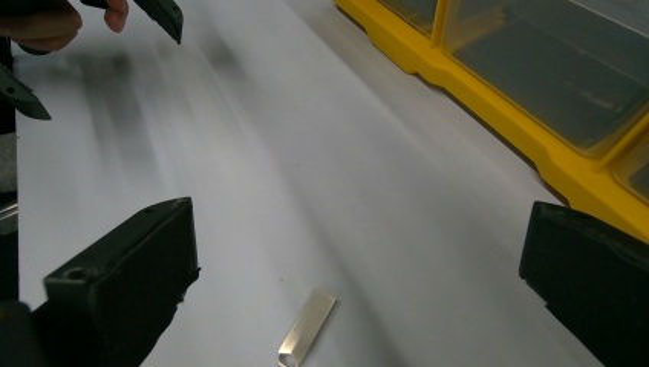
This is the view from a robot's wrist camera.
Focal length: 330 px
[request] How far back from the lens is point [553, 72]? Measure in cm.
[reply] About 16.4 centimeters.
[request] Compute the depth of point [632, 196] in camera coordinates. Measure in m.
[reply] About 0.154 meters.
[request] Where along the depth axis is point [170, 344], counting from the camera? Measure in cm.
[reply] About 16.3 centimeters.
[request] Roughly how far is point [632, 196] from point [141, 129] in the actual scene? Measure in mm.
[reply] About 301 millimeters.
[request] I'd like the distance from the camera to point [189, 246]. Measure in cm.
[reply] About 8.1 centimeters.
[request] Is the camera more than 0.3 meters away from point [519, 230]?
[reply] No.
